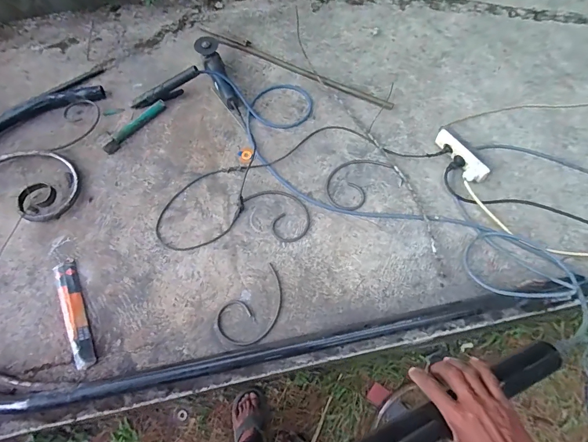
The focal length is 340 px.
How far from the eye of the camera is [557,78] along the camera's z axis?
1268mm

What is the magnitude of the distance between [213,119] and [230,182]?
0.287 meters

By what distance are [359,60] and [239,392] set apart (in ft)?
4.403

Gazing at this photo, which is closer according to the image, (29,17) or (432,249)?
(432,249)

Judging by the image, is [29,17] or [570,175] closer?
[570,175]

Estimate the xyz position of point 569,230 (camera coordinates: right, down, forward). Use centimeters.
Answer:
(79.8, 2.8, 102.3)

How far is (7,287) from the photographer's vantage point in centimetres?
98.7

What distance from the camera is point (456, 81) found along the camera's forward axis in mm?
1277

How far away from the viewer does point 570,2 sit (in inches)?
57.21

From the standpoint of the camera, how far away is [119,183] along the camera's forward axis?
1133 millimetres

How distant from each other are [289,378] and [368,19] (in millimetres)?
1461

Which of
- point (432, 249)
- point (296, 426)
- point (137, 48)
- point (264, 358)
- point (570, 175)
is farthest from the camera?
point (137, 48)

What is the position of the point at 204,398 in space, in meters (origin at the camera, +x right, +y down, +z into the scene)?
(-0.331, 0.653, 1.273)

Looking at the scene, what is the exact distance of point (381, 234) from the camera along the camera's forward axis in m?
1.021

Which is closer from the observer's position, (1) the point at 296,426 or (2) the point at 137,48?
(1) the point at 296,426

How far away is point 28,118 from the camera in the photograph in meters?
1.245

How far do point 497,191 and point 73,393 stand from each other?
1297 millimetres

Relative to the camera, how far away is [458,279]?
0.973m

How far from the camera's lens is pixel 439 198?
1071 mm

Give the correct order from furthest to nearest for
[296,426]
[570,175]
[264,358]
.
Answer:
[296,426], [570,175], [264,358]

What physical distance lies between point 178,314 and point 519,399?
1213 millimetres

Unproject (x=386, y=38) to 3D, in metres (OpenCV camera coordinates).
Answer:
(0.374, -0.740, 1.393)

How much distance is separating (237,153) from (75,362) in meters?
0.754
